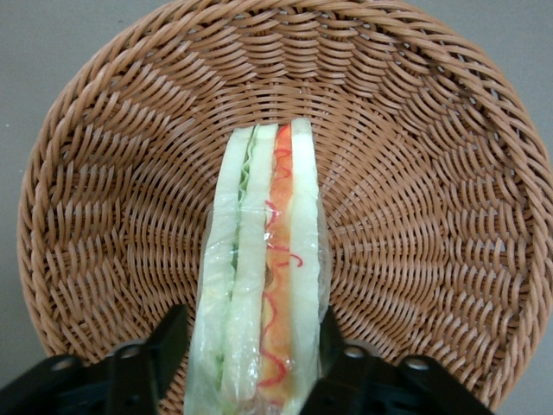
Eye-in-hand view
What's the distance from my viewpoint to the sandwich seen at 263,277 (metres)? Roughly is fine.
0.14m.
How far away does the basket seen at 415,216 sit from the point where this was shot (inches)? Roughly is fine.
9in.
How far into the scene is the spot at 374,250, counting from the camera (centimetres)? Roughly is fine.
22cm.
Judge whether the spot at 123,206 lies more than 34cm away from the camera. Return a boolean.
False
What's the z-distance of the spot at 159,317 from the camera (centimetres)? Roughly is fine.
23cm.
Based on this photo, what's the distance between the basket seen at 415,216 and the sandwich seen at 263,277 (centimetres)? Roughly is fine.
13cm.
